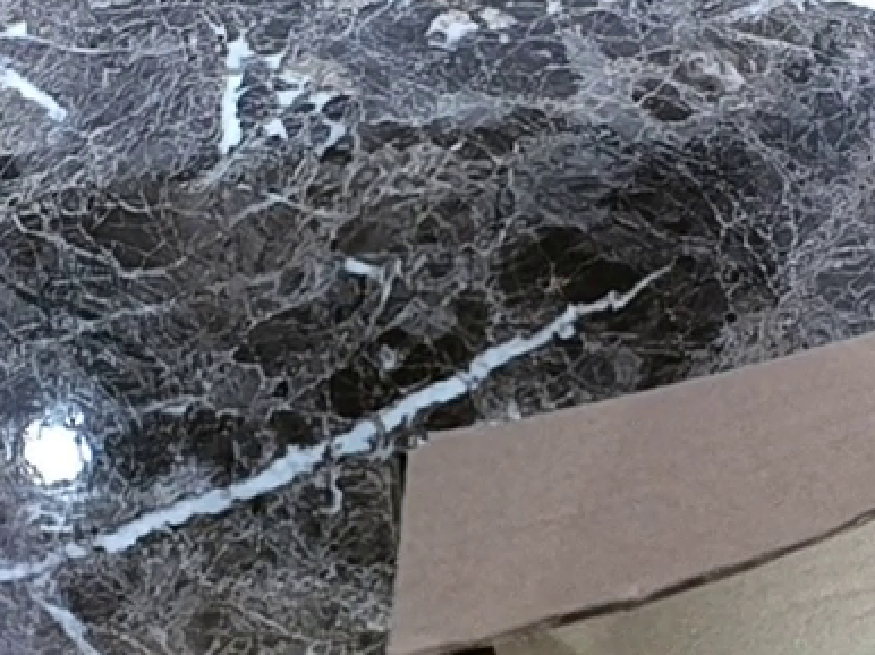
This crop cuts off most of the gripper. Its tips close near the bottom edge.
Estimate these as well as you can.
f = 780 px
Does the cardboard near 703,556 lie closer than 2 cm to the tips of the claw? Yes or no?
no
